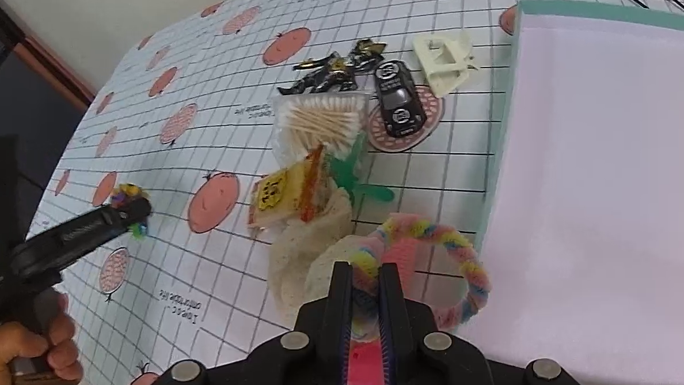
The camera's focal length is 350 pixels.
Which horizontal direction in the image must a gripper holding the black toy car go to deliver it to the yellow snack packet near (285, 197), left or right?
left

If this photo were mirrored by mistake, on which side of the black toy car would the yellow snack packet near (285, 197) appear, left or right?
right

